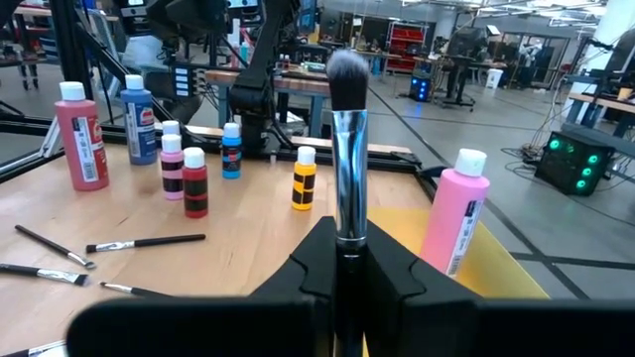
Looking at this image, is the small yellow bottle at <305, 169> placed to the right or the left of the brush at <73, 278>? right
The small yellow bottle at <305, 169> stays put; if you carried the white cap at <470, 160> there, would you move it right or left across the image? left
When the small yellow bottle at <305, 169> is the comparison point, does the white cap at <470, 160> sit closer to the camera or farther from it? closer
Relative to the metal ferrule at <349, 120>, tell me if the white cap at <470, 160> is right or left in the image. right
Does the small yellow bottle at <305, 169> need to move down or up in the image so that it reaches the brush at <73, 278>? down
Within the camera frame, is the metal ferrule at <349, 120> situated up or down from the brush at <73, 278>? up
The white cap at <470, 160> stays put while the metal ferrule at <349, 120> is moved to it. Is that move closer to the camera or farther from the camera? farther
